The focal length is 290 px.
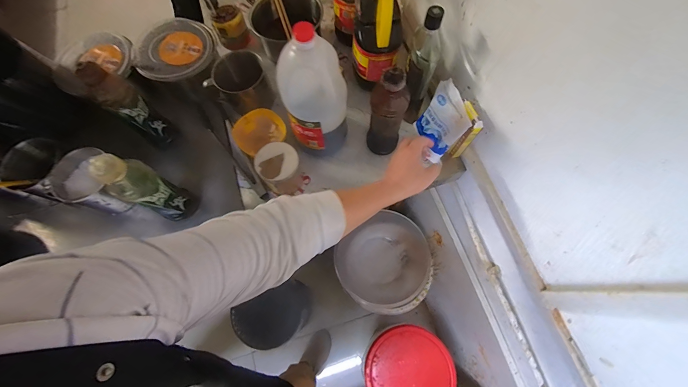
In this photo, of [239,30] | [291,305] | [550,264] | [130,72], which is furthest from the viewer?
[291,305]

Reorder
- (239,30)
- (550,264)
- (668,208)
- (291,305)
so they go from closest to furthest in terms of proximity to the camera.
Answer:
(668,208)
(550,264)
(239,30)
(291,305)

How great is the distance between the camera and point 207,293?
26.3 centimetres

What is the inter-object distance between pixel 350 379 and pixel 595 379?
3.140 ft

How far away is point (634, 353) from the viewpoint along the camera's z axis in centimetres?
39.6

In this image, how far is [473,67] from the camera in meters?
0.548

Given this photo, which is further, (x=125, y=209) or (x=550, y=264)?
(x=125, y=209)

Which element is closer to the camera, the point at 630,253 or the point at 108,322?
the point at 108,322

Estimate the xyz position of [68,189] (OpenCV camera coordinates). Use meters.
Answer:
(-0.538, -0.008, 0.573)

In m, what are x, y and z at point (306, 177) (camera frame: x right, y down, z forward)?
(-0.082, -0.036, 0.645)

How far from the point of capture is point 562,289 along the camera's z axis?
481mm

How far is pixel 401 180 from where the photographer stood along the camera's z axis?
0.464m

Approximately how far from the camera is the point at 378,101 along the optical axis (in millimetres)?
514

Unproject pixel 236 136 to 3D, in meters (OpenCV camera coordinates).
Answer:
(-0.238, -0.127, 0.650)

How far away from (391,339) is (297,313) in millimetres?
323

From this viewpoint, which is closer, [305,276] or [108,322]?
[108,322]

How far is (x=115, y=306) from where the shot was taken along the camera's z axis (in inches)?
7.53

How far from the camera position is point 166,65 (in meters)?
0.637

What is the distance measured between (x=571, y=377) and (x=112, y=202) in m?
0.939

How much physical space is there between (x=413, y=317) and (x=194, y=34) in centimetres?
130.5

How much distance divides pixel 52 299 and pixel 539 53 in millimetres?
580

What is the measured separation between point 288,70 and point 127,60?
43.4 cm

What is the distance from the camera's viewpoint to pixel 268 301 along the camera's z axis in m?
1.023
